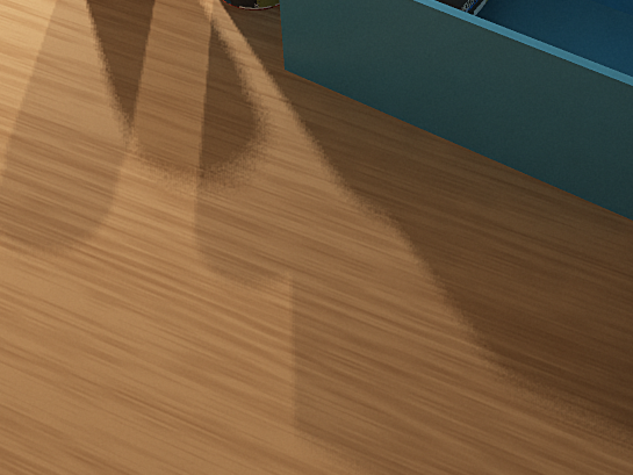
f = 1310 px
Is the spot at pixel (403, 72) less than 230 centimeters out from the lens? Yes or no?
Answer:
Yes
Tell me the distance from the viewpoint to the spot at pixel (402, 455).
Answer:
81.1 centimeters
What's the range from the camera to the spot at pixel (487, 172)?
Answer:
95.9 centimeters
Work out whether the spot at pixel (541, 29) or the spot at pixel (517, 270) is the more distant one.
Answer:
The spot at pixel (541, 29)
